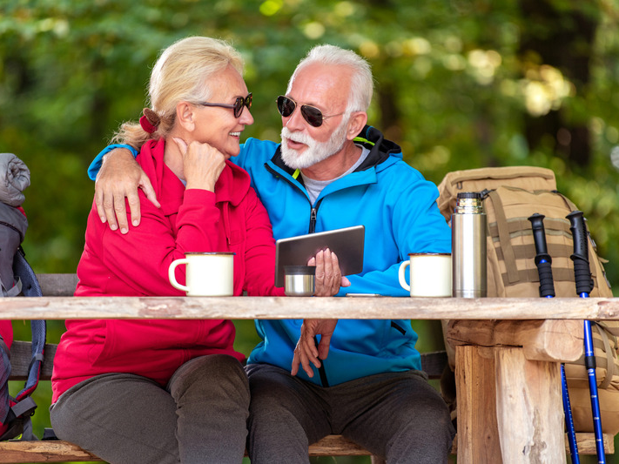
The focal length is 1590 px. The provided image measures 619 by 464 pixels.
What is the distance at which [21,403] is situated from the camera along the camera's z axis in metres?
5.34

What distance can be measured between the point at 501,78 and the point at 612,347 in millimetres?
7461

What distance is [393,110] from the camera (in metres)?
14.5

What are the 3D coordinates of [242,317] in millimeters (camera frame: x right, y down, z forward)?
(-158, 201, 3758)

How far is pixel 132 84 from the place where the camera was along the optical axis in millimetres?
13053

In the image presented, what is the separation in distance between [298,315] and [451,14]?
9183 millimetres

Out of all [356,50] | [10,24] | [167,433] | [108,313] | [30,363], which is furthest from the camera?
[356,50]

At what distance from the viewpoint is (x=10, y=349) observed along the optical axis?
6.20 m

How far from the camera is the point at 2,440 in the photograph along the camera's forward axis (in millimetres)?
5297

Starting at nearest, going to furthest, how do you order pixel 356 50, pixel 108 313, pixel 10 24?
pixel 108 313, pixel 10 24, pixel 356 50

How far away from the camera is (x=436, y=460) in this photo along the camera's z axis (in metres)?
4.81

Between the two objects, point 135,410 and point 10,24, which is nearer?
point 135,410

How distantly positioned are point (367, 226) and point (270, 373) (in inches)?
27.1

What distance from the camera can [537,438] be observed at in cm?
441

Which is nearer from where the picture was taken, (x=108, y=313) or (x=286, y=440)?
(x=108, y=313)

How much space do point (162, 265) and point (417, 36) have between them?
24.3 ft

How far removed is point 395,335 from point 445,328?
0.54m

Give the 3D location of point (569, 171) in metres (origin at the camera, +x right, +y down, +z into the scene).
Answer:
(1.98, -0.46, 12.09)

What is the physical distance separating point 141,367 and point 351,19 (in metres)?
6.98

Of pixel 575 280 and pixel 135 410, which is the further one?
pixel 575 280

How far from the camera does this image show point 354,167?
639 cm

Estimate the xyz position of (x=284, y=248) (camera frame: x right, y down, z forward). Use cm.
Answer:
(-7, 4, 429)

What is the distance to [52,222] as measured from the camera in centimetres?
1466
